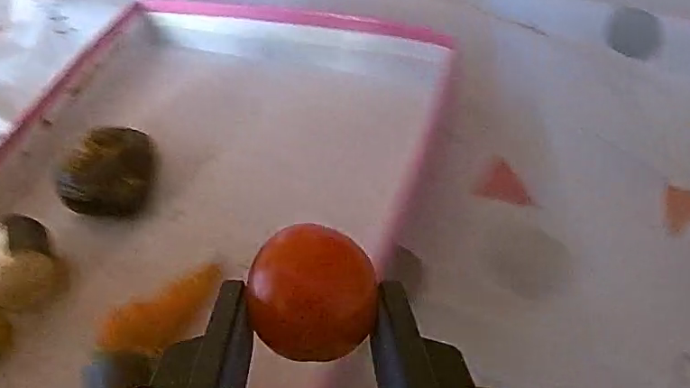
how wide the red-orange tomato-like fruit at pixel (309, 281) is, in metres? approximately 0.026 m
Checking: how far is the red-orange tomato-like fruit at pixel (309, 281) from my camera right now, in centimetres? approximately 10.8 cm
